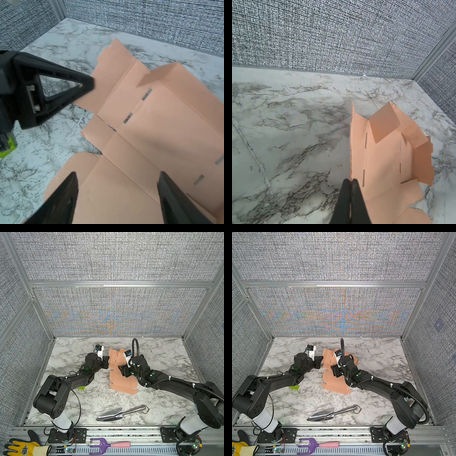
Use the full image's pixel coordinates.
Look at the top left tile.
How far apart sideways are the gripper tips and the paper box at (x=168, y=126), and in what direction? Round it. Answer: Should be 8 cm to the right.
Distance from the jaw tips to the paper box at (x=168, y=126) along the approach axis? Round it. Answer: About 9 cm, forward only.
